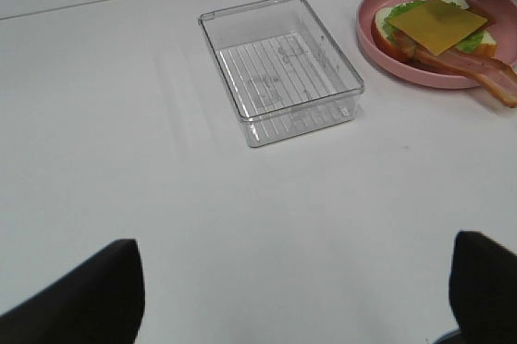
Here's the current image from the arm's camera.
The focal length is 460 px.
How much farther forward along the gripper's axis is the bacon at pixel (490,72) than the fingertips? In centimeters, please.
=> Approximately 38.4 cm
Exercise: find the lateral displacement from the fingertips to the bacon at pixel (490,72). In centimeters, please.
=> Right 21.6 cm
